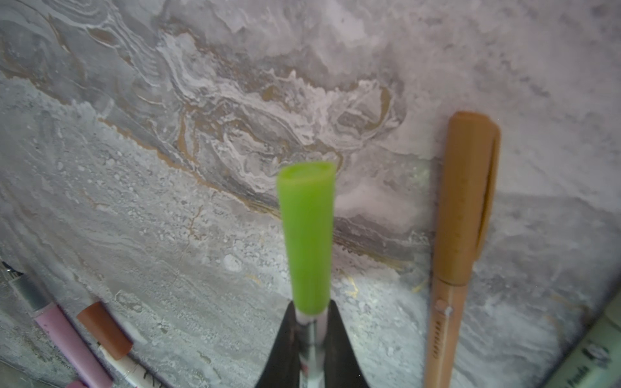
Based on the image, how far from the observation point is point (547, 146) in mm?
74

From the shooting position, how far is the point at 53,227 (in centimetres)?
14.3

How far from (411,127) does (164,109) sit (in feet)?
0.354

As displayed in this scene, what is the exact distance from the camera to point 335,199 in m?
0.096

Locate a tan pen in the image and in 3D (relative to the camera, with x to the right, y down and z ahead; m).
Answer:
(460, 215), at (0.052, 0.008, 0.076)

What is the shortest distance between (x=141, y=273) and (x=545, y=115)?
21.0 cm

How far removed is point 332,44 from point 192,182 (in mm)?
86

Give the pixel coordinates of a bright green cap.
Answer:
[307,235]

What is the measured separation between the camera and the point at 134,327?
0.157 m

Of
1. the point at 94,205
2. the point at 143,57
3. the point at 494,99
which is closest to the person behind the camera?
the point at 494,99

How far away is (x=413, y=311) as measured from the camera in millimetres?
104

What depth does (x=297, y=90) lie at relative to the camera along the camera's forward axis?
8.6 centimetres

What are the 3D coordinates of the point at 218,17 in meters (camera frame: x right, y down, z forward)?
(-0.036, -0.062, 0.084)

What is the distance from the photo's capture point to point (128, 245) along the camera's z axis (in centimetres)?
13.3

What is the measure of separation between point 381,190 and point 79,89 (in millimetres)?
152

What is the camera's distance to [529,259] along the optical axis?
86 mm

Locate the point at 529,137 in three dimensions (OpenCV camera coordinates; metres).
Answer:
(0.075, -0.017, 0.074)

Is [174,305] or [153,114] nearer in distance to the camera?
[153,114]

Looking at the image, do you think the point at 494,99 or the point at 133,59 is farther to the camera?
the point at 133,59
